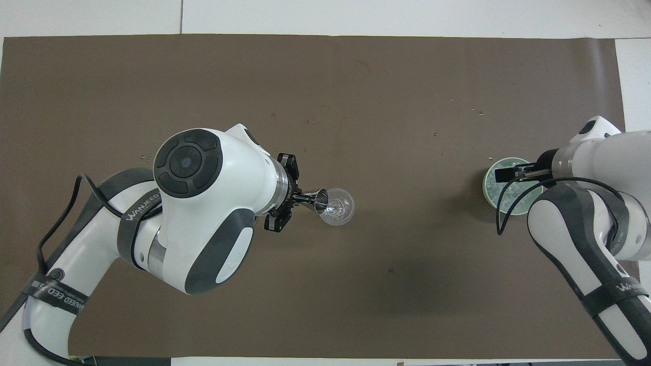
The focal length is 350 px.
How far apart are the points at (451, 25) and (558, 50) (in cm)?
27.7
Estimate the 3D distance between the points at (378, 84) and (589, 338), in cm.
78.2
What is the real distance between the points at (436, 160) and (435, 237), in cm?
18.8
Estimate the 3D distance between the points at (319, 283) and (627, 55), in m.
0.968
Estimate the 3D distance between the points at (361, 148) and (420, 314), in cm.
42.1
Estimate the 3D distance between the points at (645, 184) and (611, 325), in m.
0.185
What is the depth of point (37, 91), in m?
0.886
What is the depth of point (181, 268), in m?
0.349
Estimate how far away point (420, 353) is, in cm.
81.3
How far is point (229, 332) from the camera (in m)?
0.814
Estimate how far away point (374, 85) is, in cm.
88.6
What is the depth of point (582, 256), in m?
0.425
